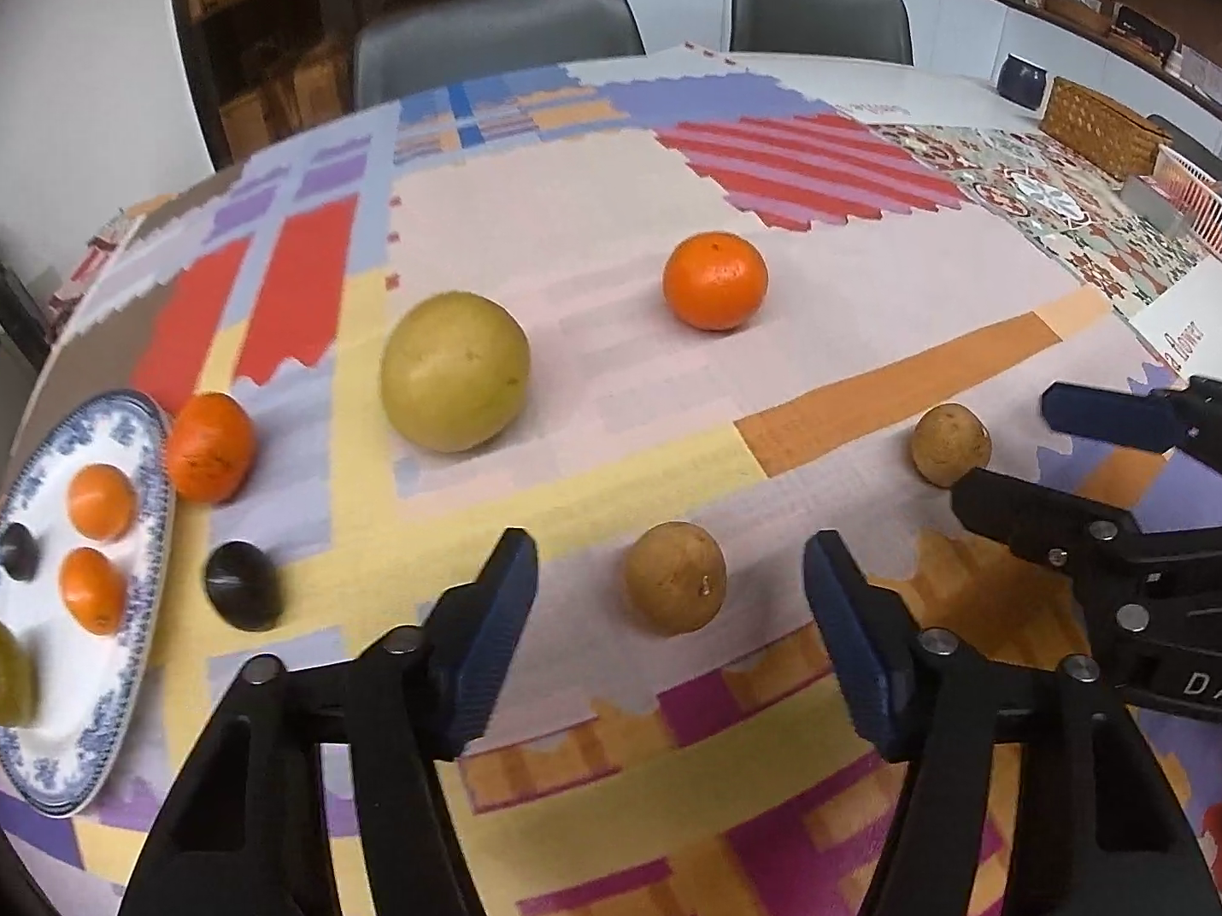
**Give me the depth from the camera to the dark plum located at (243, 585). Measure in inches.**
approximately 4.2 inches

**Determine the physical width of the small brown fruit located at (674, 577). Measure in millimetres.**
approximately 26 millimetres

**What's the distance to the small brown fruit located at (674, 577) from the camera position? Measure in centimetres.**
approximately 11.7 centimetres

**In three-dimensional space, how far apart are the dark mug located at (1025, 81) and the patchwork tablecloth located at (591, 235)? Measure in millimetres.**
approximately 869 millimetres

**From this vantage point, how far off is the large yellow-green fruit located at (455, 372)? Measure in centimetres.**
approximately 13.7 centimetres

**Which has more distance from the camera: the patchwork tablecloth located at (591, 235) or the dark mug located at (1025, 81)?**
the dark mug

